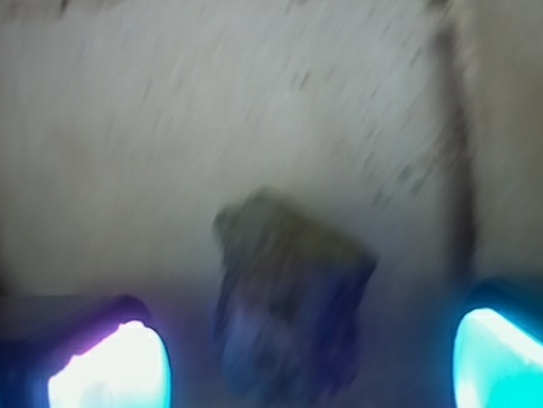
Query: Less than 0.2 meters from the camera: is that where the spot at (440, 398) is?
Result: yes
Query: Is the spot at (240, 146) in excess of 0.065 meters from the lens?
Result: yes
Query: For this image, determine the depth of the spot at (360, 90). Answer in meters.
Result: Judging by eye, the spot at (360, 90) is 0.08 meters from the camera.
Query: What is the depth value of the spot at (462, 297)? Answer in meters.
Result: The spot at (462, 297) has a depth from the camera of 0.08 meters.
